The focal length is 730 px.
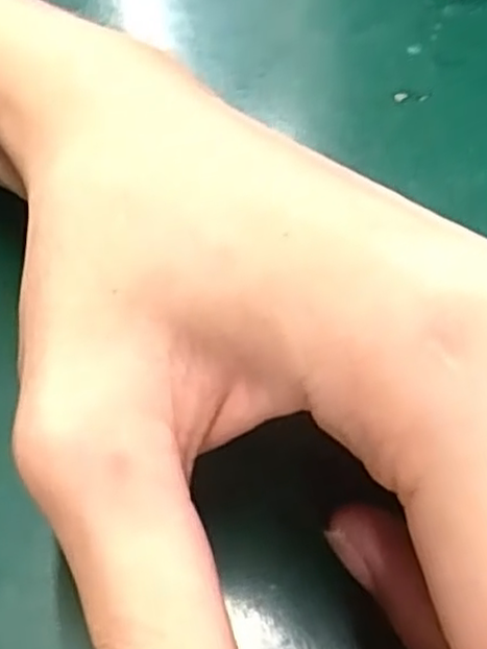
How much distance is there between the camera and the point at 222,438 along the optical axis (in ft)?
0.379

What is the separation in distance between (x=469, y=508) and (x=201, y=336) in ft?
0.141

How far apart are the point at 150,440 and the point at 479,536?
4.6 centimetres

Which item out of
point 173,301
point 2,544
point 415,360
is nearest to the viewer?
point 415,360

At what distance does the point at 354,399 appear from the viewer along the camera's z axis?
9.0 centimetres

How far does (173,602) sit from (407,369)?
0.045m

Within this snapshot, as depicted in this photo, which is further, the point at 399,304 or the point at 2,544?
the point at 2,544

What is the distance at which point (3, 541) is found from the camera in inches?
5.78

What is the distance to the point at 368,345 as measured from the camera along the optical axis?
8.9 centimetres

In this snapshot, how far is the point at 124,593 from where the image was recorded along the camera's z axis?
9.8 centimetres

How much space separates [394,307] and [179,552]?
0.045 meters

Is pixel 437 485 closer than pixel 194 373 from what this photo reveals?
Yes

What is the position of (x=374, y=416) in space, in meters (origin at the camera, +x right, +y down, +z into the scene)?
(0.016, 0.011, 0.089)

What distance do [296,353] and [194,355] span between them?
19 millimetres

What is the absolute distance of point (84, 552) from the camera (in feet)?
0.333

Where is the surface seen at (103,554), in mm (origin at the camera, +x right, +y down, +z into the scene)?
(-19, 32, 100)

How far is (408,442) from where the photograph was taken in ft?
0.287

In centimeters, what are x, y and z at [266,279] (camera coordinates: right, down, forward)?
(0.3, -0.6, 10.0)

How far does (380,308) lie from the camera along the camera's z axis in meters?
0.089

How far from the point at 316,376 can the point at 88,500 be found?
0.037 meters

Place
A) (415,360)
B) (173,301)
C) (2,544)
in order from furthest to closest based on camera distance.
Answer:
(2,544)
(173,301)
(415,360)

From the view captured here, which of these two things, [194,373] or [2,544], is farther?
[2,544]

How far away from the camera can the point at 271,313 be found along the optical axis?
0.098 metres
